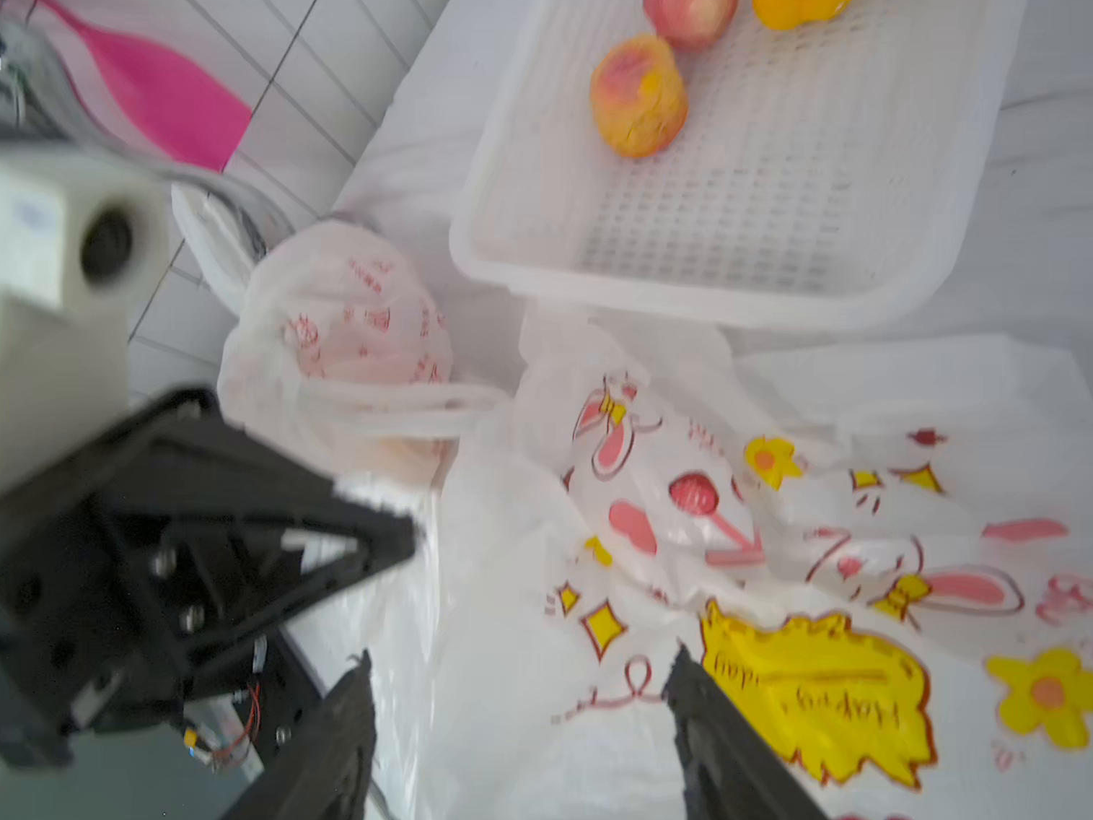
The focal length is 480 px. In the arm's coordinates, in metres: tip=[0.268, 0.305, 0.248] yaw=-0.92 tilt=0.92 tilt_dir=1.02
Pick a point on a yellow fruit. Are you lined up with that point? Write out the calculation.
Yellow fruit: at (638, 99)
Where the gripper would land if lowered vertically: (667, 651)
Gap right in the picture ≈ 0.012 m (as if seen from straight overhead; perspective puts the point's pixel left of the landing spot)
Gap up in the picture ≈ 0.331 m
Picture right, in the arm's axes = (cos(yaw), sin(yaw)) = (cos(-0.92), sin(-0.92)) = (0.606, -0.796)
Picture up, in the arm's axes = (-sin(yaw), cos(yaw)) = (0.796, 0.606)
Move = gap right * picture right + gap up * picture up = 0.012 * (0.606, -0.796) + 0.331 * (0.796, 0.606) = (0.271, 0.191) m
Target = tip + move = (0.268, 0.305) + (0.271, 0.191) = (0.539, 0.496) m
Distance to move = sqrt(0.271^2 + 0.191^2) = 0.332 m
Lined up (within 0.02 m)? 0.332 >= 0.02, so no
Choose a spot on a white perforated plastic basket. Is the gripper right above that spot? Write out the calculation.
White perforated plastic basket: at (793, 219)
Where the gripper would land if lowered vertically: (667, 651)
Gap right in the picture ≈ 0.097 m
Gap up in the picture ≈ 0.249 m
Picture right, in the arm's axes = (cos(yaw), sin(yaw)) = (cos(-0.92), sin(-0.92)) = (0.606, -0.796)
Picture up, in the arm's axes = (-sin(yaw), cos(yaw)) = (0.796, 0.606)
Move = gap right * picture right + gap up * picture up = 0.097 * (0.606, -0.796) + 0.249 * (0.796, 0.606) = (0.257, 0.074) m
Target = tip + move = (0.268, 0.305) + (0.257, 0.074) = (0.525, 0.379) m
Distance to move = sqrt(0.257^2 + 0.074^2) = 0.267 m
Lined up (within 0.02 m)? 0.267 >= 0.02, so no
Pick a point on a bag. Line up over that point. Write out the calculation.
Bag: at (335, 369)
Where the gripper would land if lowered vertically: (667, 651)
Gap right in the picture ≈ -0.213 m
Gap up in the picture ≈ 0.167 m
Picture right, in the arm's axes = (cos(yaw), sin(yaw)) = (cos(-0.92), sin(-0.92)) = (0.606, -0.796)
Picture up, in the arm's axes = (-sin(yaw), cos(yaw)) = (0.796, 0.606)
Move = gap right * picture right + gap up * picture up = -0.213 * (0.606, -0.796) + 0.167 * (0.796, 0.606) = (0.004, 0.271) m
Target = tip + move = (0.268, 0.305) + (0.004, 0.271) = (0.272, 0.576) m
Distance to move = sqrt(0.004^2 + 0.271^2) = 0.271 m
Already lined up (within 0.02 m)? 0.271 >= 0.02, so no
